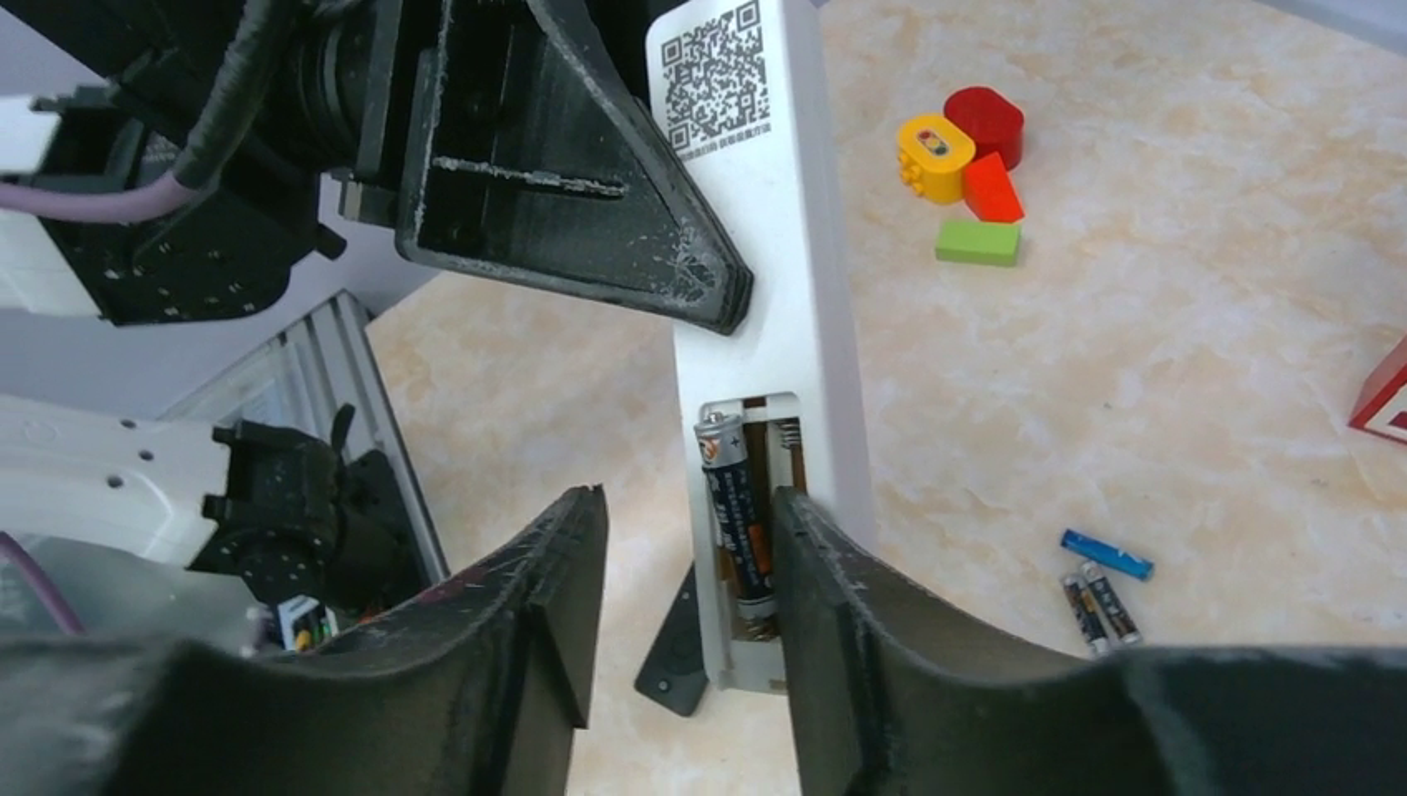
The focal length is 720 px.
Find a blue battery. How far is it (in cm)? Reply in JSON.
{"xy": [1077, 543], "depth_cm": 37.0}
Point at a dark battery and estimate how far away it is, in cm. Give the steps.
Pixel: (720, 430)
Edges: (716, 412), (761, 635)
Size in pixels = √((761 − 716)² + (635 − 412)²) = 227 px
Actual size ≈ 4.6 cm
Distance = focal length × actual size / size in pixels = 720 × 4.6 / 227 = 14.6 cm
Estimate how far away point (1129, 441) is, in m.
0.39
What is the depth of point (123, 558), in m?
0.61
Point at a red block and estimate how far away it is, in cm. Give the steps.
Pixel: (989, 191)
Edges: (974, 161), (1004, 221)
Size in pixels = √((1004 − 974)² + (221 − 161)²) = 67 px
Actual size ≈ 4.5 cm
Distance = focal length × actual size / size in pixels = 720 × 4.5 / 67 = 48.4 cm
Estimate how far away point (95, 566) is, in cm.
61.7
